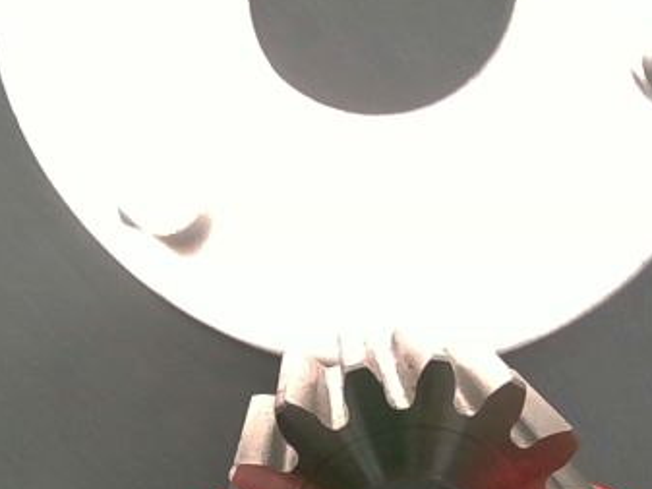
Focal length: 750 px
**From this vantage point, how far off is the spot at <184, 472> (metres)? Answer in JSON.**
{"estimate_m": 0.140}

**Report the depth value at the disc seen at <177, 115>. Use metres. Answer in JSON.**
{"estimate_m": 0.139}

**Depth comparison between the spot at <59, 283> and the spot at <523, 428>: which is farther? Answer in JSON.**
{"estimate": "spot at <59, 283>"}

